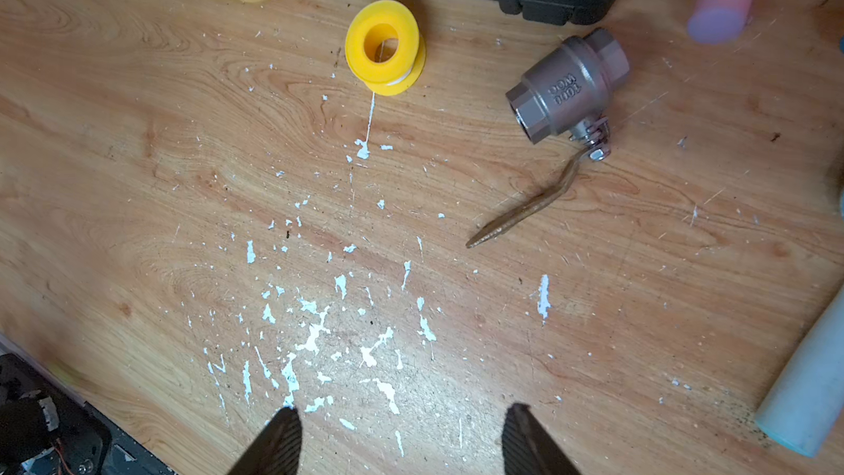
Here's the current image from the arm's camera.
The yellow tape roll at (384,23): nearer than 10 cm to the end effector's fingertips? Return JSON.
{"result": false}

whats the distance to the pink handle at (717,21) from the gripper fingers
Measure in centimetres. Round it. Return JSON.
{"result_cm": 25}

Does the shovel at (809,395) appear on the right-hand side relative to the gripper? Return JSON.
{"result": true}

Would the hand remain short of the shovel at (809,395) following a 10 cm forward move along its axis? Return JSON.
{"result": false}

